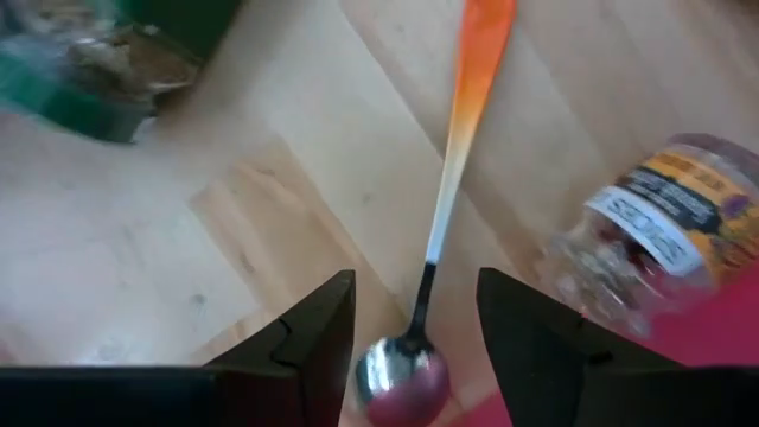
To slide the small spice jar near (664, 231) horizontally in the image until it touches the orange-handled spoon near (457, 155), which way does the small spice jar near (664, 231) move, right or left? Return JSON.

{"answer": "left"}

Suppose the orange-handled spoon near (457, 155) gets carried past the small spice jar near (664, 231) to its far side. Would it go left or right across the image? Return JSON.

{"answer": "right"}

